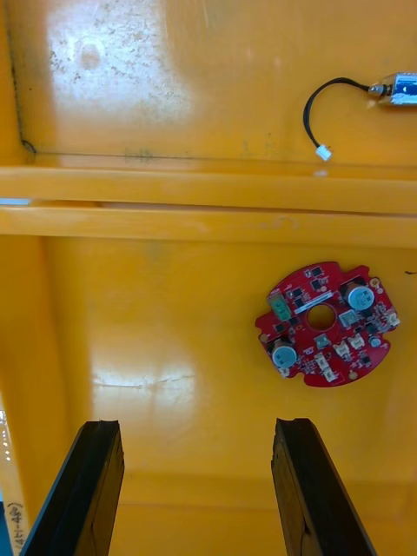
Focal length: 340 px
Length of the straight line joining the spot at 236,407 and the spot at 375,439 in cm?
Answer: 12.1 centimeters
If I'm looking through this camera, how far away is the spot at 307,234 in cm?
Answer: 16.2 centimeters
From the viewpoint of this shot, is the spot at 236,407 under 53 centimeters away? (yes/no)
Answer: Yes
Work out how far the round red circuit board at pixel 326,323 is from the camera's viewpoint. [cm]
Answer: 24.4 centimeters
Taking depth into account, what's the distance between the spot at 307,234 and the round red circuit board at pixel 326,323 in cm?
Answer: 10.6 centimeters
